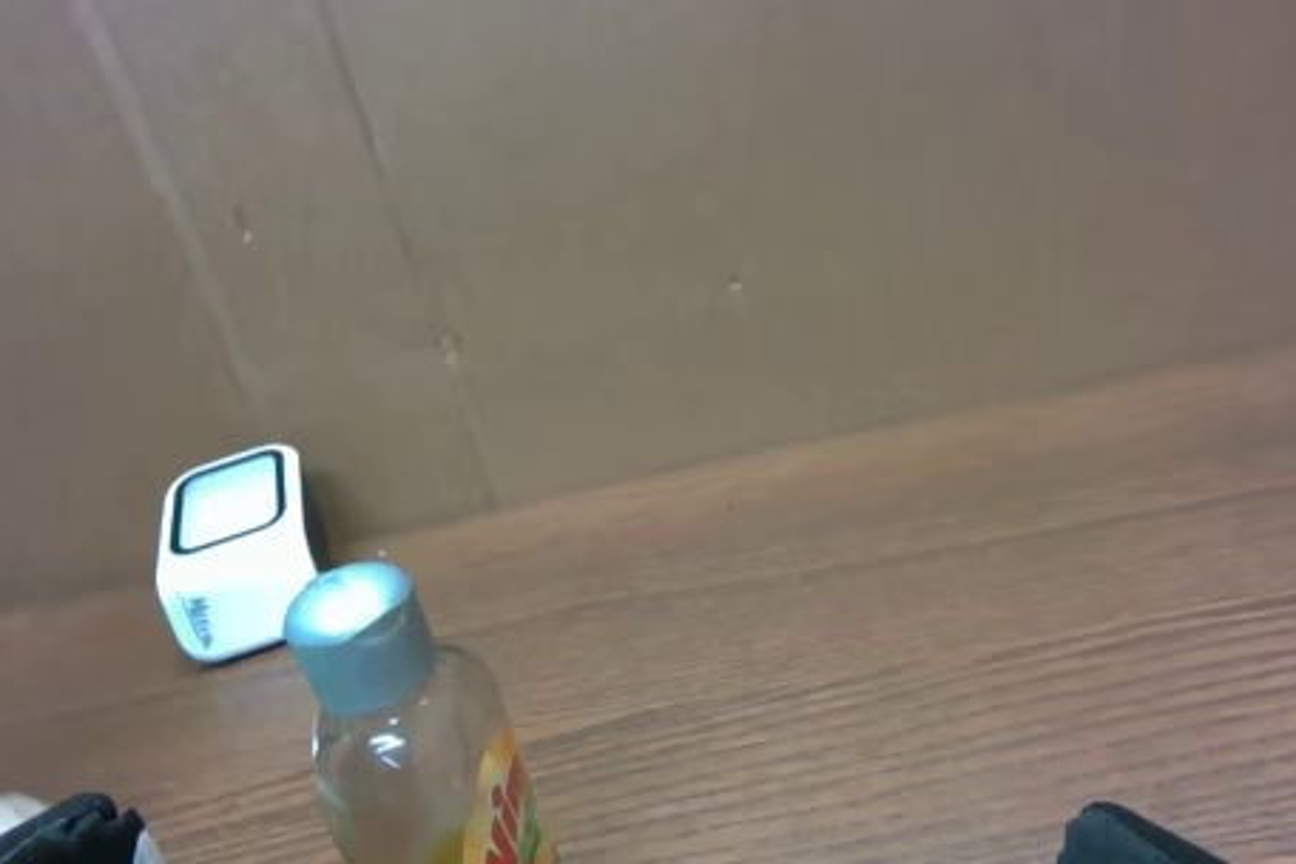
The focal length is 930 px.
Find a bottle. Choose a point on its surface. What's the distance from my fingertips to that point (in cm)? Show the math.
Where the fingertips would meet: at (618, 846), depth: about 9.5 cm
Bottle: at (441, 837), depth: about 22.2 cm
Ahead = object depth - fingertip depth = 22.2 - 9.5 = 12.7 cm
Right of the fingertips: about -4.3 cm
Down from the fingertips: about 4.4 cm
Distance = sqrt(ahead^2 + right^2 + down^2) = sqrt(12.7^2 + (-4.3)^2 + 4.4^2) = 14.1 cm
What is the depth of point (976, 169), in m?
0.54
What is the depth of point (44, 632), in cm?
67.3
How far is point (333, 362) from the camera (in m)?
0.62
